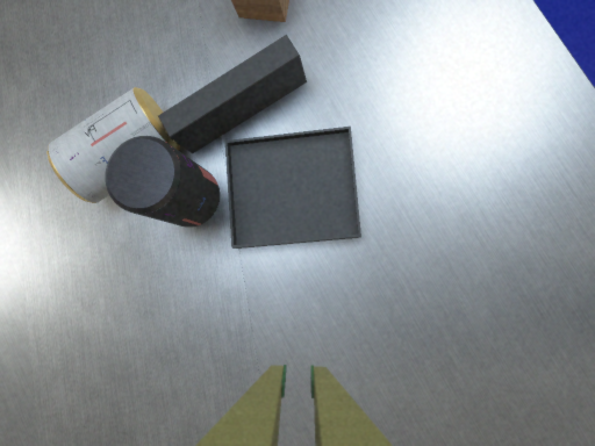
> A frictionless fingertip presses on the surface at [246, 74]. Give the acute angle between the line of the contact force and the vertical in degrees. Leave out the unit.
0
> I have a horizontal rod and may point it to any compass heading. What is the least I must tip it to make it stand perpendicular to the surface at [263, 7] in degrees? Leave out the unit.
0
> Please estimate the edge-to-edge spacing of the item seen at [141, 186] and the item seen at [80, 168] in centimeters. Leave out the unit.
0.6
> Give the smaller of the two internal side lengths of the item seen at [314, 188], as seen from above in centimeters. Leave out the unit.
10.8
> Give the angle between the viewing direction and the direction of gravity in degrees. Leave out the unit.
9
